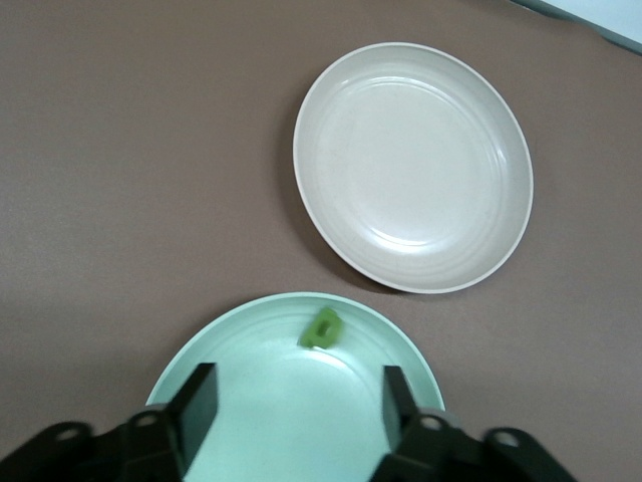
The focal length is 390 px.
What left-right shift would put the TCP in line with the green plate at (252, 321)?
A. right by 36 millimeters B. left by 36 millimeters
B
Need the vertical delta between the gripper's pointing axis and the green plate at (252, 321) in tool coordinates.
Up by 5 millimeters
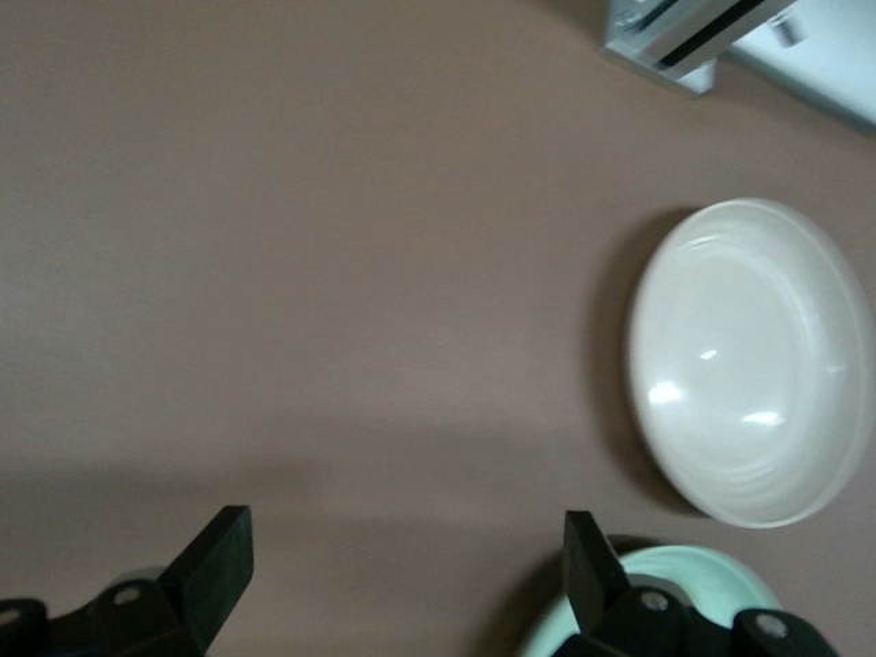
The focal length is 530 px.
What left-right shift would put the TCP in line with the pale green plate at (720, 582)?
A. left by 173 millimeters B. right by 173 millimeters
B
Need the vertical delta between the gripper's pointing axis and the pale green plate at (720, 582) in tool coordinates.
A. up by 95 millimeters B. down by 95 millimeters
B
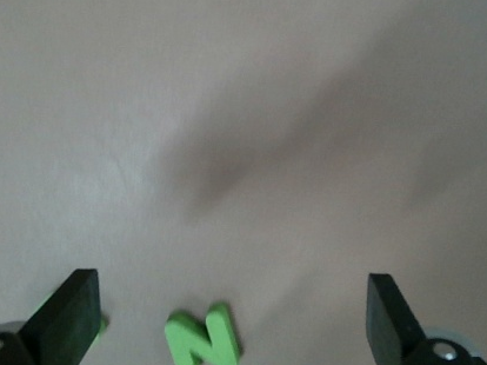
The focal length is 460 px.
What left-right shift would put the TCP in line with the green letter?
Left by 17 millimeters
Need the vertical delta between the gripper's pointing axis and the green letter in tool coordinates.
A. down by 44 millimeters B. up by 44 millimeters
A
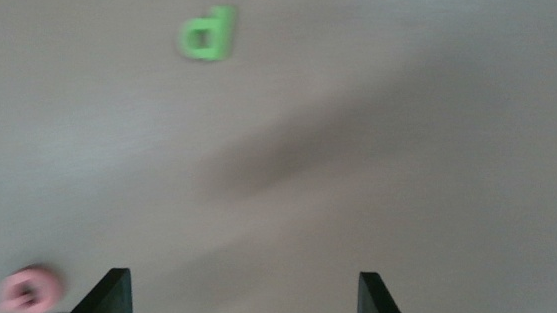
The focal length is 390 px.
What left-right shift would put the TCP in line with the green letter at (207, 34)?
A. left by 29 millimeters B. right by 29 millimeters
A
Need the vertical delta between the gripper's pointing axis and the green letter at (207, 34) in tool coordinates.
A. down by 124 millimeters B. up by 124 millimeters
B
